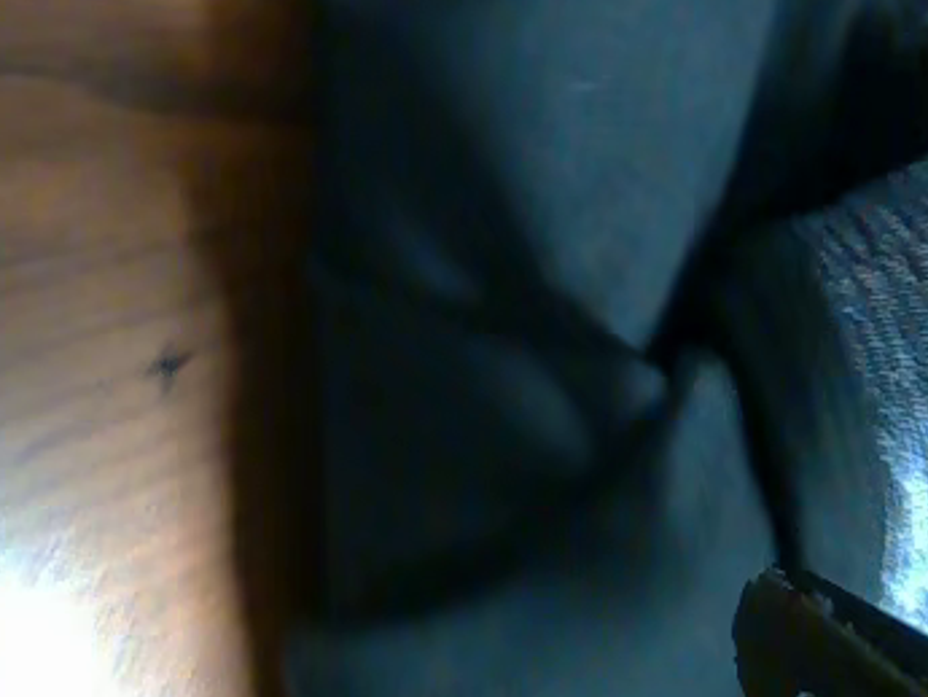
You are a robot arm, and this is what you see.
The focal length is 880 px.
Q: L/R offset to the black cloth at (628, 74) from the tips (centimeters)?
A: Roughly 3.8 centimeters right.
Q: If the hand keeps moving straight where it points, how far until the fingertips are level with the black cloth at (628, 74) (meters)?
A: 0.049 meters in the pointing direction.
